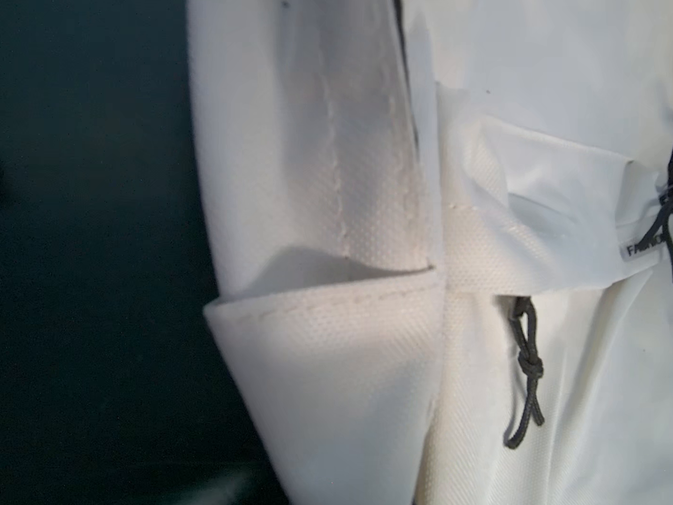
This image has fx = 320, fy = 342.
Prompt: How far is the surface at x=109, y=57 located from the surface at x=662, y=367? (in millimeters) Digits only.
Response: 376

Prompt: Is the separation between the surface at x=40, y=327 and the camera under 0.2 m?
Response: yes

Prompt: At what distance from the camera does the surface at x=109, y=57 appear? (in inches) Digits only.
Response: 3.9

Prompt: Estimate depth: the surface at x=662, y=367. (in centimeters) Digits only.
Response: 22.5

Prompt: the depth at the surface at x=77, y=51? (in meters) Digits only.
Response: 0.098

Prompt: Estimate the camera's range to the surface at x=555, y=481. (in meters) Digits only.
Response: 0.161

